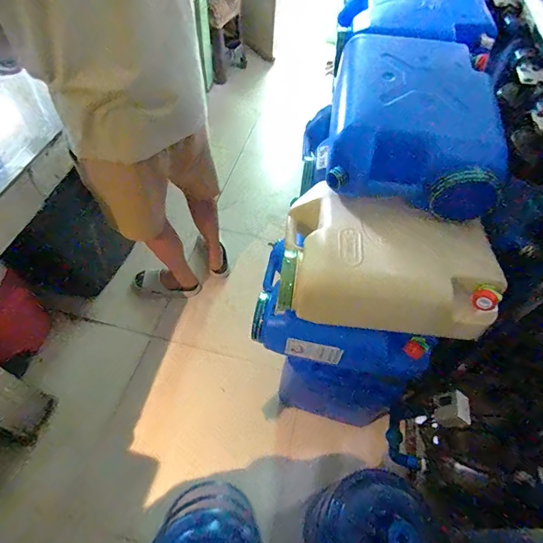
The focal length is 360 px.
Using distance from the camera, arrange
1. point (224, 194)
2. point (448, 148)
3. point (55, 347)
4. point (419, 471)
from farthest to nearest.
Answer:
1. point (224, 194)
2. point (55, 347)
3. point (419, 471)
4. point (448, 148)

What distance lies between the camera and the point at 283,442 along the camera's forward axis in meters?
1.217

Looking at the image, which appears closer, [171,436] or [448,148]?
[448,148]

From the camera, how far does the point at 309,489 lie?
43.72 inches

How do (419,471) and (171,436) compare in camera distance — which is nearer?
(419,471)

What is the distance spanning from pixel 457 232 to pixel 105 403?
1252mm

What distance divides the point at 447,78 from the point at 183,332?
1.230 metres

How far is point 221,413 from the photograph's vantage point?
4.391 ft

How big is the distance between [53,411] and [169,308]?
1.694ft

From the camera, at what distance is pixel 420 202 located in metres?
0.710

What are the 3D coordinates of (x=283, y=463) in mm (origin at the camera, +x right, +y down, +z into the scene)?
(38, 638, 1186)

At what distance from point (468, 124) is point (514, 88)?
0.216m

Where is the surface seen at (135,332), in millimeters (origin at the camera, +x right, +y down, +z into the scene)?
(-529, 237, 1390)

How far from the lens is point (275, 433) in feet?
4.060

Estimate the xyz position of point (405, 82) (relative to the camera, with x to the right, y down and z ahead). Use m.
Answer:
(0.269, -0.379, 0.717)

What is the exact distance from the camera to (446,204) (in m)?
0.702

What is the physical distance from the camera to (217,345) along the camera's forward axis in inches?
57.07

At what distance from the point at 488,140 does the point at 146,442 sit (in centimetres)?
141.1

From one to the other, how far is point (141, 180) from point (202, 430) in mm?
910

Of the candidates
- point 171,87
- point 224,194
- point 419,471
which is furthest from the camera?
point 224,194

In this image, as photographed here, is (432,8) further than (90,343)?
No

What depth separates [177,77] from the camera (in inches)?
31.10

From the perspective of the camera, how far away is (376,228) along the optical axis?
28.26 inches
